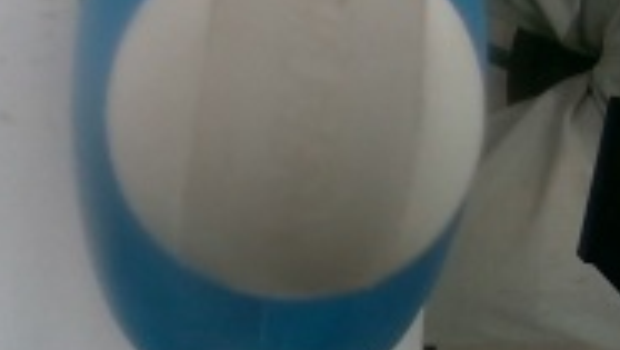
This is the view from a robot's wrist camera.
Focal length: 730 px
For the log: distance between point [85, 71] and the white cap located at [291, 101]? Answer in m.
0.026 m or so.
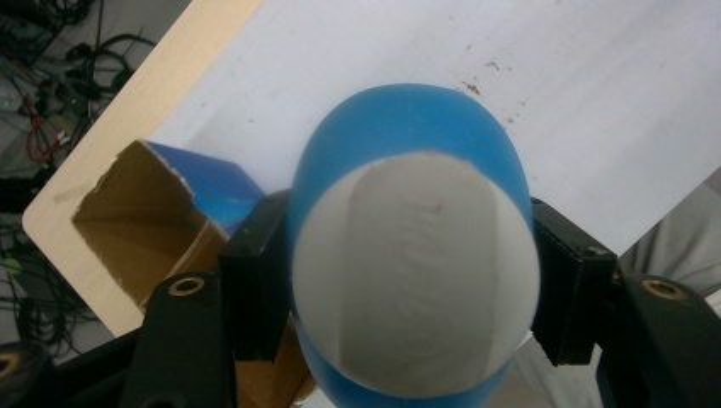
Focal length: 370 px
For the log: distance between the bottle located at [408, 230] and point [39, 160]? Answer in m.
1.670 m or so.
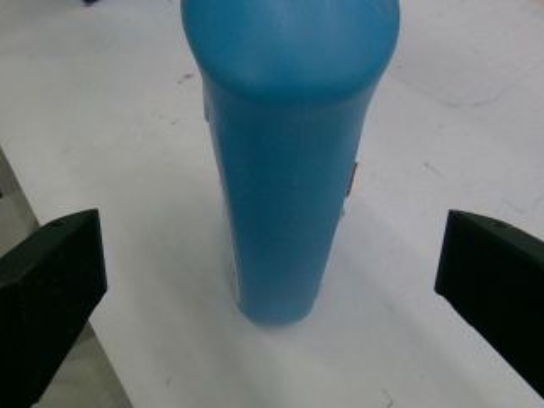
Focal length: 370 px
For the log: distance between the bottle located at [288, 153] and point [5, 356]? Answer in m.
0.070 m or so.
